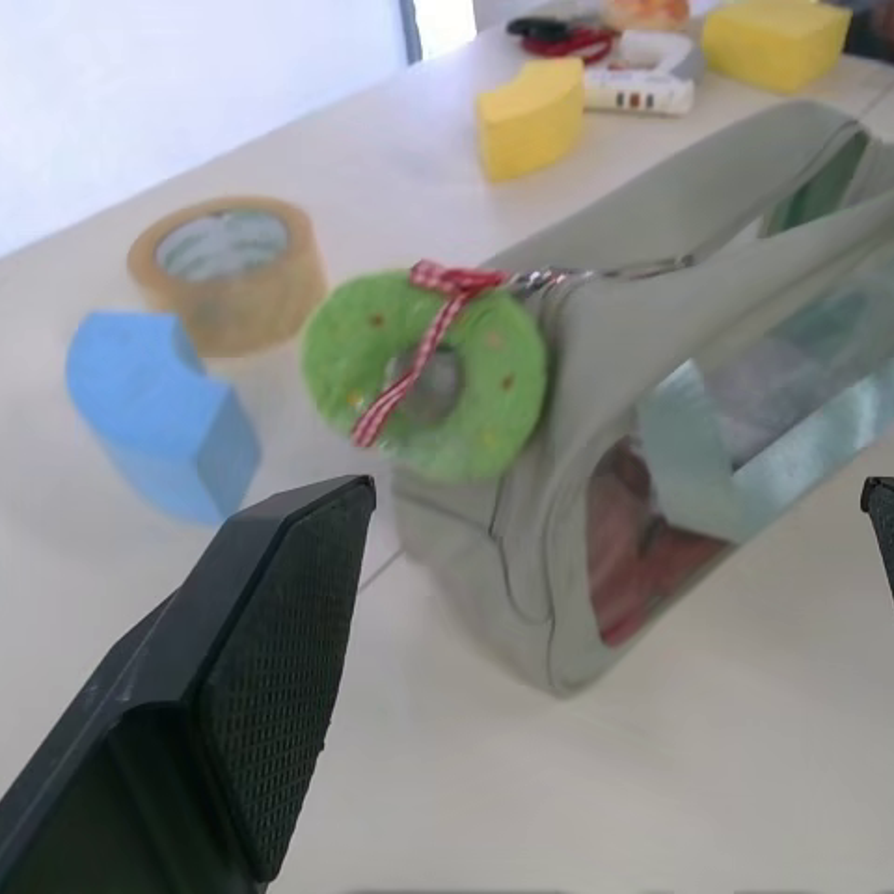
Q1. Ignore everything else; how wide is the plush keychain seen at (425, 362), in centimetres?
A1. 7 centimetres

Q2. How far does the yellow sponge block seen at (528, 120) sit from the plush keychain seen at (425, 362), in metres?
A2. 0.39 metres

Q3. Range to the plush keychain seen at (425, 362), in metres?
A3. 0.21 metres

